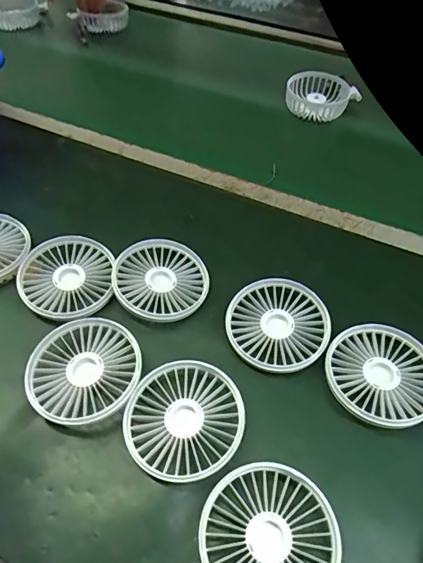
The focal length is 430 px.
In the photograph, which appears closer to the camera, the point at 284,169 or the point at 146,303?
the point at 146,303

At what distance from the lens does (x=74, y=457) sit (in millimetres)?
320

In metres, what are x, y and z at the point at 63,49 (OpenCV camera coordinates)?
(-0.283, -0.443, 0.823)

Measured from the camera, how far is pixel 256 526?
0.282m

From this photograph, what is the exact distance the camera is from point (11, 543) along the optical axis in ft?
0.930

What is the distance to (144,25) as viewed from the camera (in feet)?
2.817

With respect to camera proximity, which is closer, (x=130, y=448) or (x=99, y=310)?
(x=130, y=448)

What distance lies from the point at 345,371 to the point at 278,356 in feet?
0.181

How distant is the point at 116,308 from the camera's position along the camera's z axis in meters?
0.398

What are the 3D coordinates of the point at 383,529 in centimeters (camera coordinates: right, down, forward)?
(11.7, 16.8, 29.2)

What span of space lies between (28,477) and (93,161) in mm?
356

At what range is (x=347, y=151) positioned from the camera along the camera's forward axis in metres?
0.640

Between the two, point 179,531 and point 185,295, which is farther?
point 185,295

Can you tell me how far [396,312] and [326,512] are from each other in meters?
0.199

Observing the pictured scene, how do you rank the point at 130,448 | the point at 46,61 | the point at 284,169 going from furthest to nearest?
the point at 46,61
the point at 284,169
the point at 130,448

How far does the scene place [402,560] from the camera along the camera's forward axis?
0.924 ft

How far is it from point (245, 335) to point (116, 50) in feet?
2.449

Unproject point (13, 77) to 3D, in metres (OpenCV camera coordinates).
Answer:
(-0.409, -0.421, 0.889)

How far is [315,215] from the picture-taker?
0.478 m

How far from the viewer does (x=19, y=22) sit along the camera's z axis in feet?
2.575

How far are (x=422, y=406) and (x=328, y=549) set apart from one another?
130mm

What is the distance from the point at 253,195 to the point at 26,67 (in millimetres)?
648

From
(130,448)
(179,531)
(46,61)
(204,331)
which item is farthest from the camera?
(46,61)
